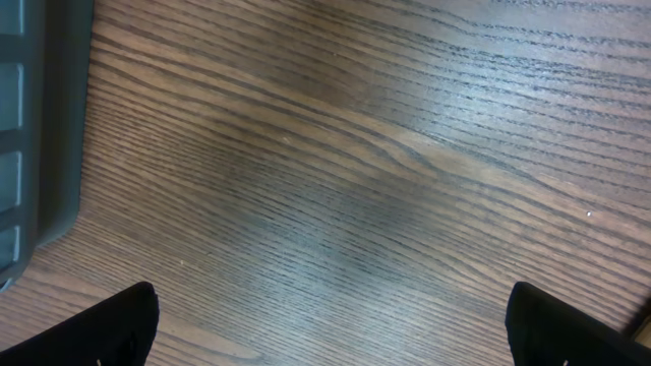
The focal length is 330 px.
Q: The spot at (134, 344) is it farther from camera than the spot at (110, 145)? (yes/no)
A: no
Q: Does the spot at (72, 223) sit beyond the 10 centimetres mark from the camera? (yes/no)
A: yes
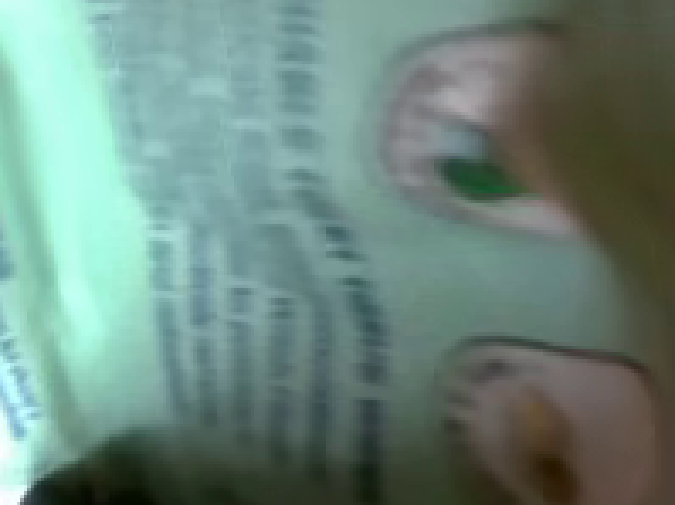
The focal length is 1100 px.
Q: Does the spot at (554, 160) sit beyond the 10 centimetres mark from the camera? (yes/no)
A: no
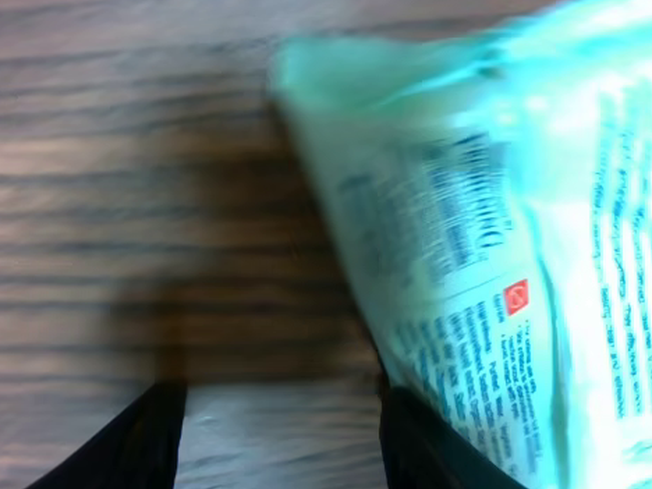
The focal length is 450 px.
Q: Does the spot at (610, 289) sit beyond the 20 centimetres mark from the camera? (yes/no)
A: no
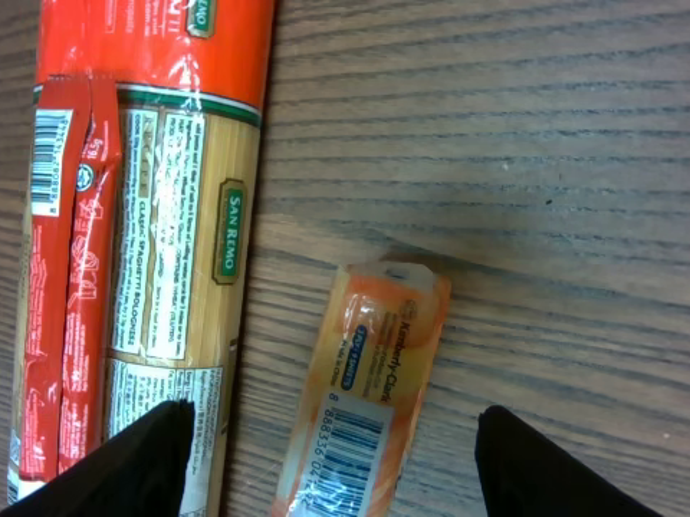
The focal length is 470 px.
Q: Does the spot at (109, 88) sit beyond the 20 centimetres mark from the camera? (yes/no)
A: no
